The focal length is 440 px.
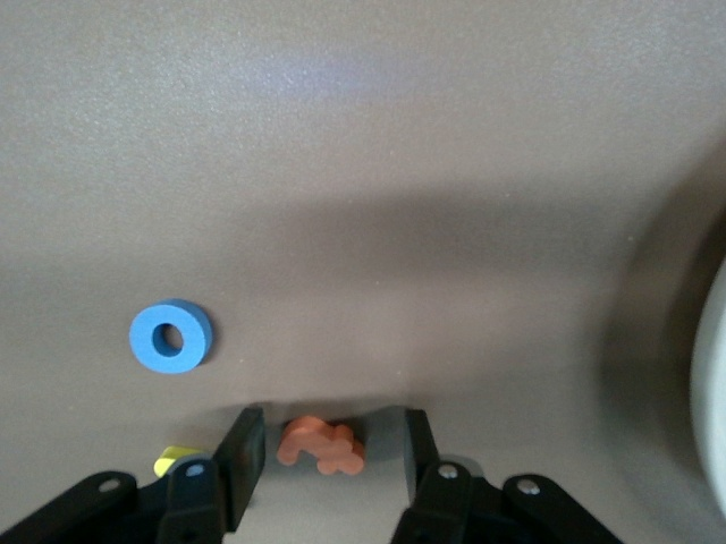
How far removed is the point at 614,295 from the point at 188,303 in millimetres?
144

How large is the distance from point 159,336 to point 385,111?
0.104 meters

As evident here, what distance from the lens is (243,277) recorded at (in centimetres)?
14.6

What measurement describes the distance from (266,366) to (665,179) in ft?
0.478

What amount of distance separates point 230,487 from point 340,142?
10.6cm

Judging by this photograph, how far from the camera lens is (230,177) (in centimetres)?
13.9

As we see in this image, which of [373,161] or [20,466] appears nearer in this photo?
[373,161]

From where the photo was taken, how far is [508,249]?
14.5 centimetres

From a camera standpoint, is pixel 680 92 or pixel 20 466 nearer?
pixel 680 92

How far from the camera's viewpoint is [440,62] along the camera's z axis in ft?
0.431

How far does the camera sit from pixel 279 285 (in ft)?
0.482

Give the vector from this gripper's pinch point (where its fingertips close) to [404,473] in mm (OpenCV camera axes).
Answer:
(25, 15, 1)

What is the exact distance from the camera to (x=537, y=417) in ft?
0.520

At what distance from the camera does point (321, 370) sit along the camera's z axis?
154 mm

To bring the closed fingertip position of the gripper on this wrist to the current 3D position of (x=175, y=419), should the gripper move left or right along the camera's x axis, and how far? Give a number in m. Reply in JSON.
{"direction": "left", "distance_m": 0.058}

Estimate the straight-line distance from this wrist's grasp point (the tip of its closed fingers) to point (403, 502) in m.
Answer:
0.038

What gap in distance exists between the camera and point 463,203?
141 mm

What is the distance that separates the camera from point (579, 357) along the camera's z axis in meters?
0.153

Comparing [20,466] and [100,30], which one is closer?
[100,30]

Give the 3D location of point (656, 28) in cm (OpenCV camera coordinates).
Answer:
(8.6, -7.3, 12.9)

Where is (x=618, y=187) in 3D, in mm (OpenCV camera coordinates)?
(81, -28, 140)

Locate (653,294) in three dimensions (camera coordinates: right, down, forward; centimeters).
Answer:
(9.7, 0.7, 14.7)

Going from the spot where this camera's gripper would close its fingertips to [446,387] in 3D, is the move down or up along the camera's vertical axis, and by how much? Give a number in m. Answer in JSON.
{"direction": "up", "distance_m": 0.019}

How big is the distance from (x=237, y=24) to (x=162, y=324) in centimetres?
9.7

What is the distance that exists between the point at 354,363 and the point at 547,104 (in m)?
0.104
